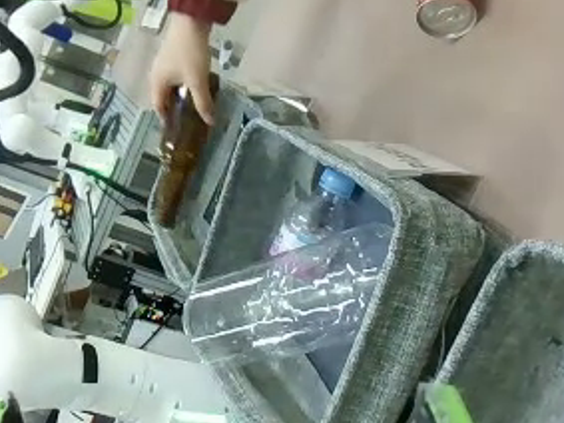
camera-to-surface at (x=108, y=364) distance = 39.9 inches
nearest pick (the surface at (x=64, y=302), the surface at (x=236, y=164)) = the surface at (x=236, y=164)
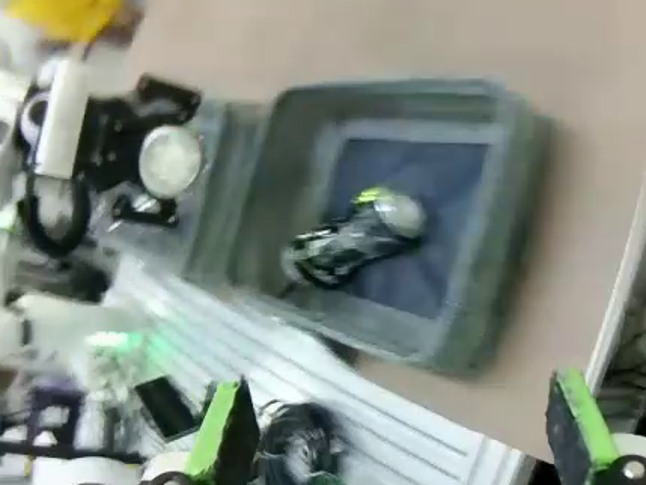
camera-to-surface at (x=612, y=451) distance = 3.6 inches
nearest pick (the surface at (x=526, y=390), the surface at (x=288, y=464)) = the surface at (x=526, y=390)
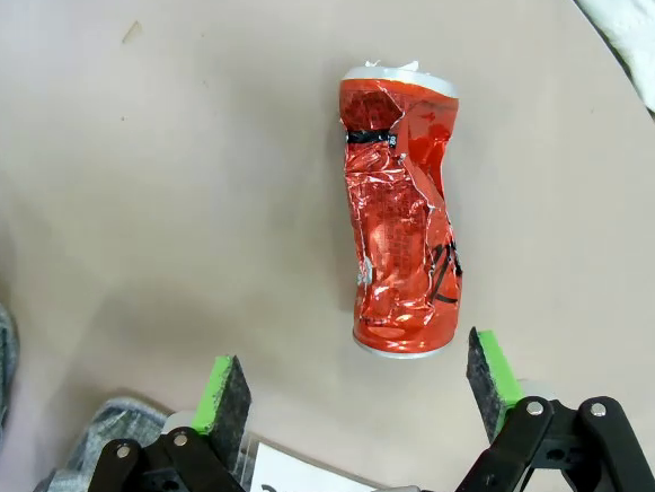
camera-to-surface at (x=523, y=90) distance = 7.8 inches
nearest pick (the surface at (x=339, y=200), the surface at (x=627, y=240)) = the surface at (x=339, y=200)
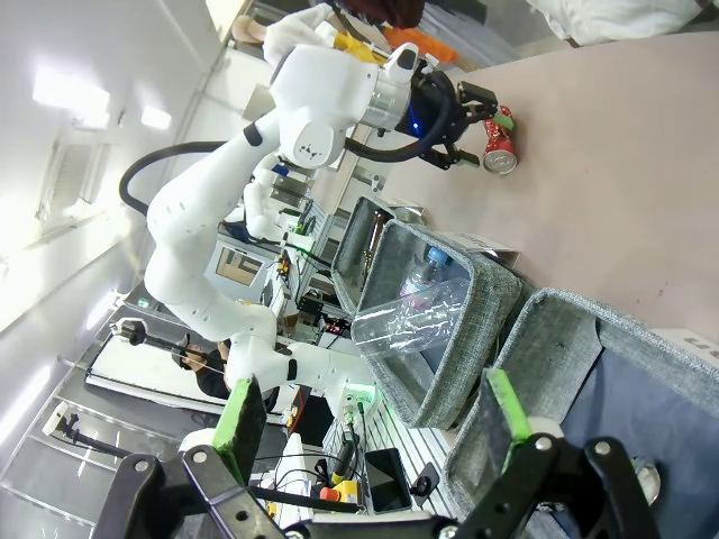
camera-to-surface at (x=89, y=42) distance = 87.0 inches
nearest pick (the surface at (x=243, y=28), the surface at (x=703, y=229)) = the surface at (x=703, y=229)
